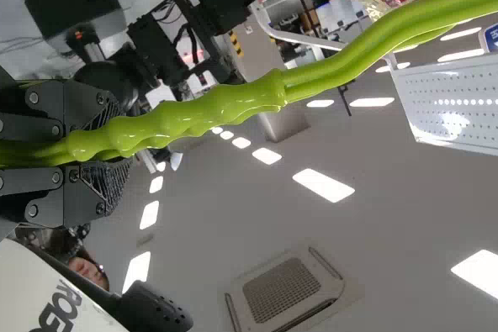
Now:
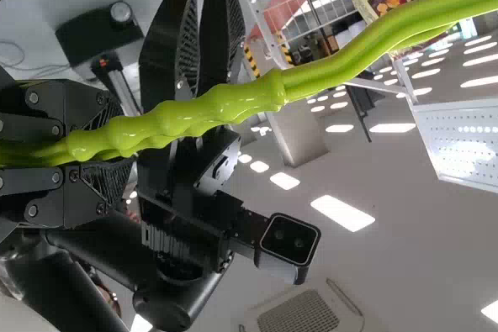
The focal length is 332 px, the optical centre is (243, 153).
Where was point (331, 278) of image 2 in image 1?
[313, 246]
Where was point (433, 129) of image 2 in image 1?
[412, 93]
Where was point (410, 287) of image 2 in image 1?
[387, 252]
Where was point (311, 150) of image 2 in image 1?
[293, 124]
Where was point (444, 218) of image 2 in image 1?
[420, 187]
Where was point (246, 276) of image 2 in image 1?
[232, 248]
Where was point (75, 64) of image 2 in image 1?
[48, 36]
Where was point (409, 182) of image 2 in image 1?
[387, 154]
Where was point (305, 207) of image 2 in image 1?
[288, 180]
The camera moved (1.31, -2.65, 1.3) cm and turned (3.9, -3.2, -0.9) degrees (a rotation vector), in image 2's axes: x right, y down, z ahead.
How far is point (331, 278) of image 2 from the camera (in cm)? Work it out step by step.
Same point in image 1: (313, 246)
Lens distortion: small
Corrected for the turn = (313, 246) rotated by (-3.9, 3.2, 0.9) degrees = (333, 274)
Parallax in y = 274 - 278 = -4 px, too small to triangulate
Estimated depth ≈ 249.9 cm
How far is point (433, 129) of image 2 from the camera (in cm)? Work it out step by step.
Same point in image 1: (412, 93)
Lens distortion: small
Corrected for the turn = (412, 93) rotated by (-3.9, 3.2, 0.9) degrees = (435, 117)
Parallax in y = 117 - 129 = -12 px
Pixels from centre = 117 - 153 = -36 px
Depth = (focal length * move down - pixels from centre * move ahead) / parallax = (332 * (-2.65) - (-36) * 1.3) / (-12) = (-879.8 - (-46.8)) / (-12) = -833 / (-12) = 69.4 cm
